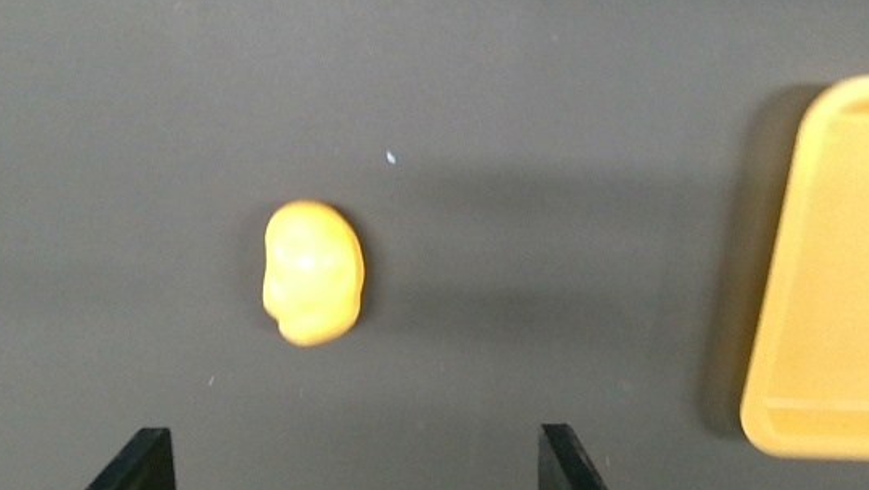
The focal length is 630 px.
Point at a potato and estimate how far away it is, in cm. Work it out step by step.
Position in the image: (312, 272)
Edge pixels: (314, 201), (314, 345)
Apparent span = 345 - 201 = 144 px
Real span: about 9.4 cm
Distance from the camera = focal length * real span / apparent span = 630 * 9.4 / 144 = 41.1 cm
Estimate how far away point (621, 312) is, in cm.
44.5
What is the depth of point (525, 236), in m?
0.43
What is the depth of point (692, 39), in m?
0.39
